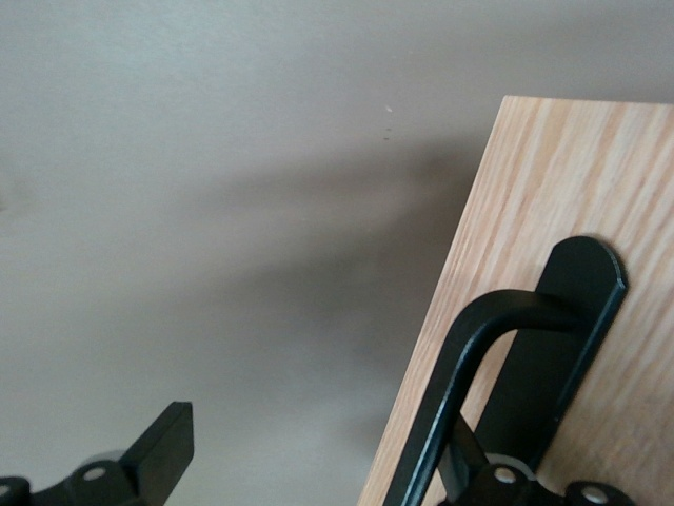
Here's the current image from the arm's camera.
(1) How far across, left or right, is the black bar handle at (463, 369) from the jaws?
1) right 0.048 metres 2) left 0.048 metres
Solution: 1
